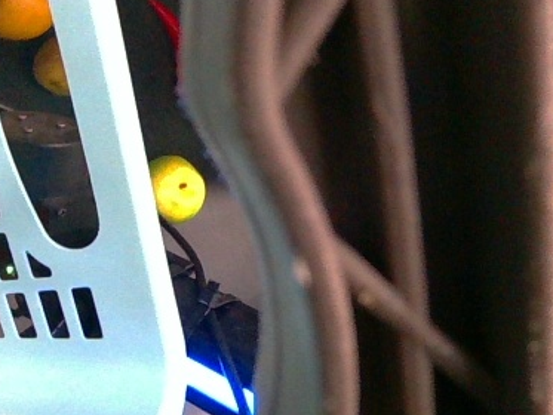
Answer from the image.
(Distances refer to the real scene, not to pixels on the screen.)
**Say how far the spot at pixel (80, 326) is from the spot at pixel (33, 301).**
around 0.02 m

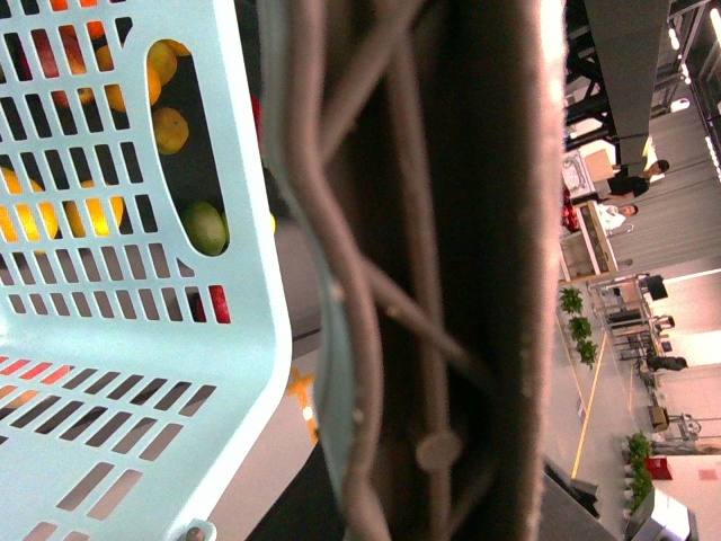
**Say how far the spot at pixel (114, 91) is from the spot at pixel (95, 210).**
around 0.07 m

